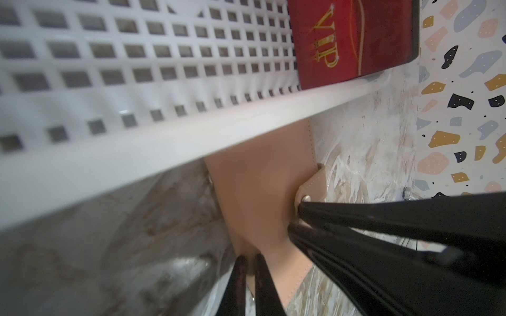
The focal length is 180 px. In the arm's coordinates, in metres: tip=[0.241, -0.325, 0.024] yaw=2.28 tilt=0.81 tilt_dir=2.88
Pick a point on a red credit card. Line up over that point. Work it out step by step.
Red credit card: at (355, 37)
Going straight down, the gripper lands at: (239, 256)
Error right in the image: about 0.049 m
Error up in the image: about 0.115 m
Image right, in the arm's axes = (cos(yaw), sin(yaw)) = (cos(2.28), sin(2.28)) = (-0.651, 0.759)
Image up, in the arm's axes = (-sin(yaw), cos(yaw)) = (-0.759, -0.651)
Move = error right * image right + error up * image up = 0.049 * (-0.651, 0.759) + 0.115 * (-0.759, -0.651) = (-0.119, -0.038) m
Target = tip + move = (0.241, -0.325) + (-0.119, -0.038) = (0.122, -0.363) m
Distance to move = sqrt((-0.119)^2 + (-0.038)^2) = 0.125 m
Lined up to begin with (within 0.02 m)? 0.125 >= 0.02, so no
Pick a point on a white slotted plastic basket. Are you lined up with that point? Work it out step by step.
White slotted plastic basket: at (136, 84)
Going straight down, the gripper lands at: (239, 256)
Error right in the image: about -0.049 m
Error up in the image: about 0.080 m
Image right, in the arm's axes = (cos(yaw), sin(yaw)) = (cos(2.28), sin(2.28)) = (-0.651, 0.759)
Image up, in the arm's axes = (-sin(yaw), cos(yaw)) = (-0.759, -0.651)
Move = error right * image right + error up * image up = -0.049 * (-0.651, 0.759) + 0.080 * (-0.759, -0.651) = (-0.029, -0.089) m
Target = tip + move = (0.241, -0.325) + (-0.029, -0.089) = (0.212, -0.414) m
Distance to move = sqrt((-0.029)^2 + (-0.089)^2) = 0.094 m
Lined up (within 0.02 m)? 0.094 >= 0.02, so no
